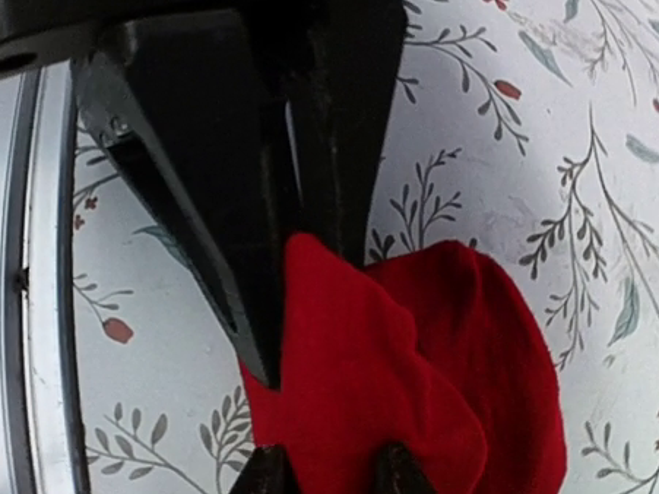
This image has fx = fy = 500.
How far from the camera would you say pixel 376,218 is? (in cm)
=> 15 centimeters
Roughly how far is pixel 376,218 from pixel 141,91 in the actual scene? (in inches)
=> 4 inches
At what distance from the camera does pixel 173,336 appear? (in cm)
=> 12 centimeters
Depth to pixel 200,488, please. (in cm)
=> 11 centimeters
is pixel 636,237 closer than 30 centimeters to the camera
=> Yes
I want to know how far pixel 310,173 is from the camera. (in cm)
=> 9 centimeters
